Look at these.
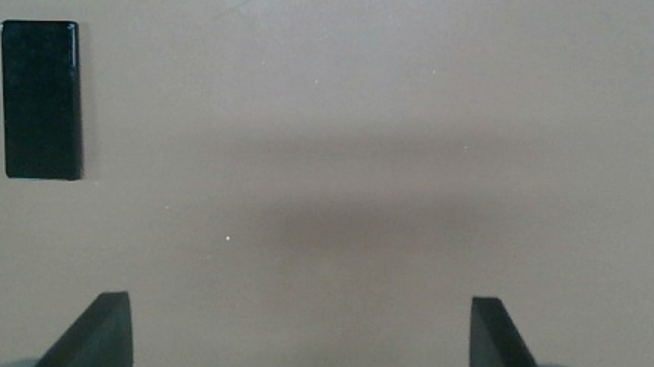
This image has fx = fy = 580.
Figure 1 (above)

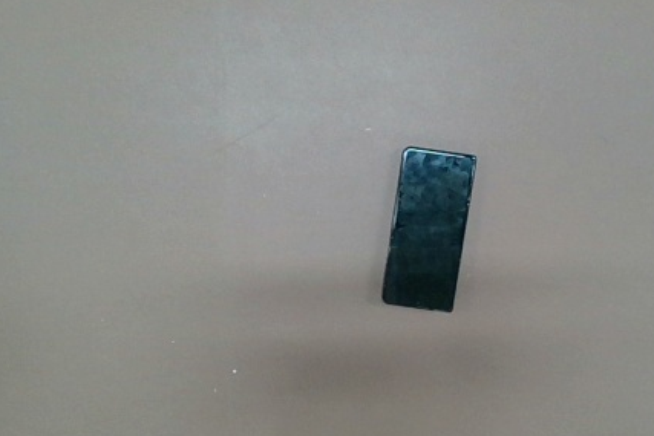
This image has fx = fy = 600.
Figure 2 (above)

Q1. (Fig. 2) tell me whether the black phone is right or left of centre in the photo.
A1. right

